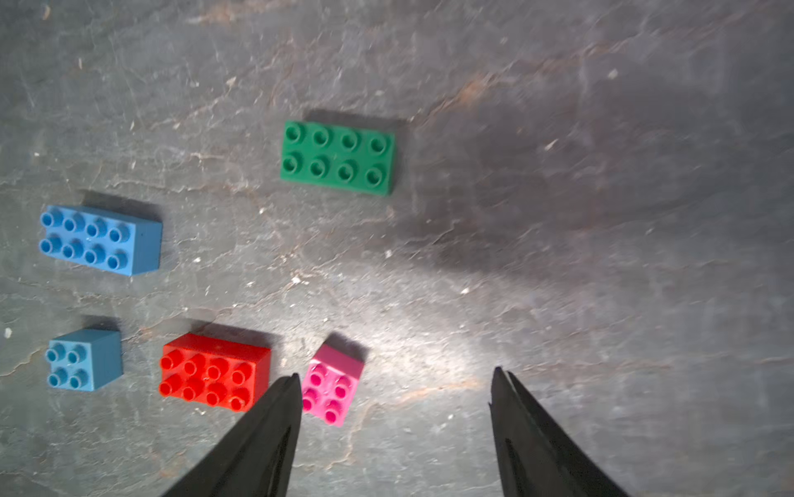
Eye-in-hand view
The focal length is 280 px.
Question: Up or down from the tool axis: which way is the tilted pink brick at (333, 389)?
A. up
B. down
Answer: B. down

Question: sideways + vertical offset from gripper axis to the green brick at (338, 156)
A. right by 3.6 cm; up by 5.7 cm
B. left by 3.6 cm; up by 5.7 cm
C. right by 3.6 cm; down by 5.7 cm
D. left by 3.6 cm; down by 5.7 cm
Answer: B. left by 3.6 cm; up by 5.7 cm

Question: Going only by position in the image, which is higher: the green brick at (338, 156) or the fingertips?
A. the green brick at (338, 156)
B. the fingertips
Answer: A. the green brick at (338, 156)

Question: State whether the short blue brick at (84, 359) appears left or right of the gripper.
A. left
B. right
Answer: A. left

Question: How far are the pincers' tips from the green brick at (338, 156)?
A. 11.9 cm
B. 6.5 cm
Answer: A. 11.9 cm

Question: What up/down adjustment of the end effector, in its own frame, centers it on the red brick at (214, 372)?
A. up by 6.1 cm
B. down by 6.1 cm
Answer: B. down by 6.1 cm

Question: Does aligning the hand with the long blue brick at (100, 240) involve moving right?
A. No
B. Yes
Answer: A. No

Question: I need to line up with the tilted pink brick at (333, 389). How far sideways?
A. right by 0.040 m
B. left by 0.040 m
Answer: B. left by 0.040 m

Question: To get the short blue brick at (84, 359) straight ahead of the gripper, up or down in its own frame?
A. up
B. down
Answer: B. down

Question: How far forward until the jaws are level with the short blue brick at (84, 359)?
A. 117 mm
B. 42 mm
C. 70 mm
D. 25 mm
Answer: C. 70 mm

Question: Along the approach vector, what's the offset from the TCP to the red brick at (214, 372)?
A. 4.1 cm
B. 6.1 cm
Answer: B. 6.1 cm

